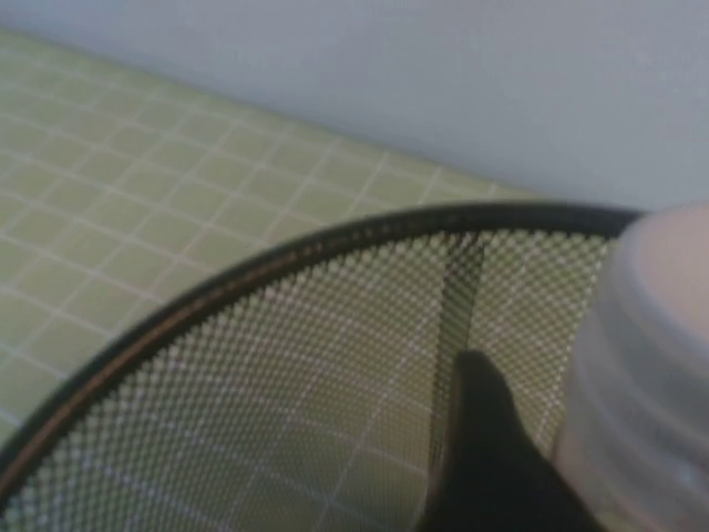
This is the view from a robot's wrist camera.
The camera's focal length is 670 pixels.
Any idea how far the surface at (163, 173) is from the surface at (600, 112)? about 448 mm
How far from the camera would you say the surface at (209, 151) is? about 757 mm
the depth at the surface at (163, 173)? about 736 mm
